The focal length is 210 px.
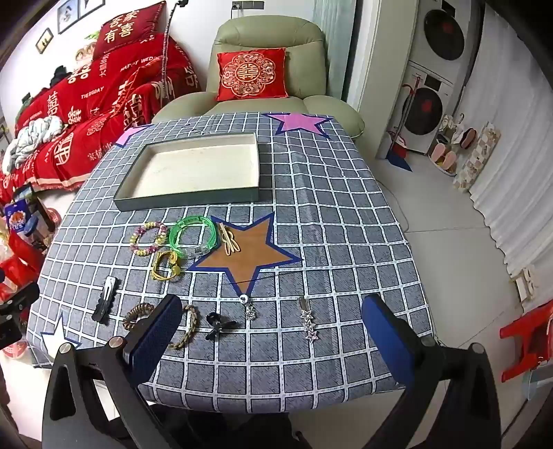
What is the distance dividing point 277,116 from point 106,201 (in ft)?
1.818

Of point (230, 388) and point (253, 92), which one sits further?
point (253, 92)

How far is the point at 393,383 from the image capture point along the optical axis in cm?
19.8

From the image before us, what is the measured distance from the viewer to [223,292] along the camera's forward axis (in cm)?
27.7

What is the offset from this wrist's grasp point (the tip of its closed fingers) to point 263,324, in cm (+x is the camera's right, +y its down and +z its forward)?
(-1.1, 7.6, 12.4)

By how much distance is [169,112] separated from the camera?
2.617 ft

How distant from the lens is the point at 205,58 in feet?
4.096

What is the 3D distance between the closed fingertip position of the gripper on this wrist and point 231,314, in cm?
15.5

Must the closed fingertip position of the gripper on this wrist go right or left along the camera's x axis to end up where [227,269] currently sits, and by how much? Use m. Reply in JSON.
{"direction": "left", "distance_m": 0.063}

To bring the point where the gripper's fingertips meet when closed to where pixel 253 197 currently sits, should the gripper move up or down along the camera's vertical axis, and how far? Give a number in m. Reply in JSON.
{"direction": "up", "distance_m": 0.104}

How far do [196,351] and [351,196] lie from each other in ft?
1.253

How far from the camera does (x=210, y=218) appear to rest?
0.349 m

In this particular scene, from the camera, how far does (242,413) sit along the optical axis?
185 mm

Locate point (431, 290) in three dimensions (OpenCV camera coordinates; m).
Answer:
(0.855, 0.294, 0.870)

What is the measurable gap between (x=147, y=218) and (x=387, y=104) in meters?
1.481

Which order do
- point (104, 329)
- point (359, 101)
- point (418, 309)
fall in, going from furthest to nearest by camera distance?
point (359, 101) → point (418, 309) → point (104, 329)

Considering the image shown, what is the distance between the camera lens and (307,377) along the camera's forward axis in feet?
0.699

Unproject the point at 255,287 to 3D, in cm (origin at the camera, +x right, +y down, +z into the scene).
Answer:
(-2.0, 7.1, 28.3)

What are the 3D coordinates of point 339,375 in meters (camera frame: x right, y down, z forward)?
(0.086, 0.173, 0.213)

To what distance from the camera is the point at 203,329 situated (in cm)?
24.5

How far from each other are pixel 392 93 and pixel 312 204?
1.272 metres

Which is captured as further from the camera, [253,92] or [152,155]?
[253,92]

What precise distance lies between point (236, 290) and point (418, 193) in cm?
162.6

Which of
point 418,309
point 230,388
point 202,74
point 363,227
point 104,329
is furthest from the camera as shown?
point 202,74

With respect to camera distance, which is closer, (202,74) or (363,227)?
(363,227)

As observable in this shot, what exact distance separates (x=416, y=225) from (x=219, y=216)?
50.43 inches

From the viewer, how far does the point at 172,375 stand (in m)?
0.203
